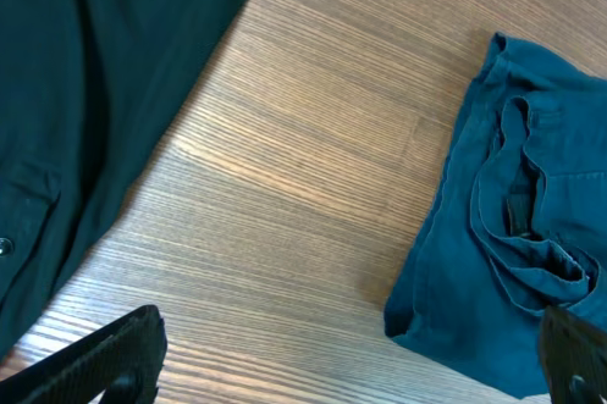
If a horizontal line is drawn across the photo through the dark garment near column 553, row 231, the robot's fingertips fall below it.
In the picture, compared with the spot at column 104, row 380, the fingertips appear higher.
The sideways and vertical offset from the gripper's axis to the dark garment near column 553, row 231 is 7 in right and 4 in down.
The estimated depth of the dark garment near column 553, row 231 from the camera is 13 in.
